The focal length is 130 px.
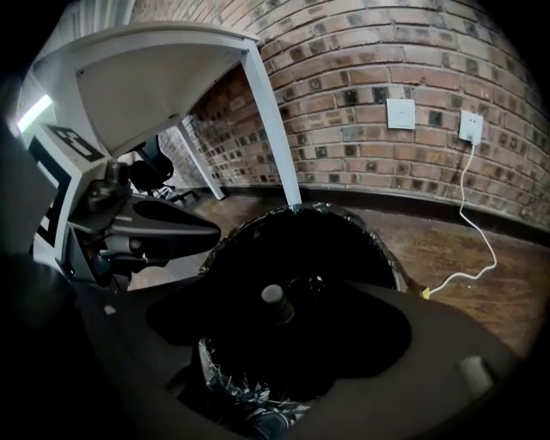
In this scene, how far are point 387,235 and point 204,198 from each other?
1.473m

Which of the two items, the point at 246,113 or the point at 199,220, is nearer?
the point at 199,220

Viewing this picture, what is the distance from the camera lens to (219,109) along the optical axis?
52.8cm

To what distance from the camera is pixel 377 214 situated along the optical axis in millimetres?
451

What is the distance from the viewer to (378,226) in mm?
418

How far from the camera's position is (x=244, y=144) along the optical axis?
2.037 ft

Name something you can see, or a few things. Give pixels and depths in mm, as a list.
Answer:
- crinkled black liner [320, 210]: 185 mm

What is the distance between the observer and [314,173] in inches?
20.85

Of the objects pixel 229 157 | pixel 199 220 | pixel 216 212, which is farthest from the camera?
pixel 216 212

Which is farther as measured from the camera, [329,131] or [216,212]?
[216,212]

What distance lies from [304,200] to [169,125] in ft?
3.182

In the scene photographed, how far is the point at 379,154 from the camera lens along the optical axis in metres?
0.337

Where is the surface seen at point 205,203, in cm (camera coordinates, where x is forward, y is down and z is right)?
(115.5, -12.5, -64.6)

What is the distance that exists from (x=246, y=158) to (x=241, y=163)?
68mm

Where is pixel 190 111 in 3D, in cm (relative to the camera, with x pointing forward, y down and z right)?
(61.4, -67.7, -53.6)

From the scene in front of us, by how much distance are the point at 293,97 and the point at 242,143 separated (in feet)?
1.164

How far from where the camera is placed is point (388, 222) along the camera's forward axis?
1.344 feet

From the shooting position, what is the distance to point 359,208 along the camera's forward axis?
50.4cm
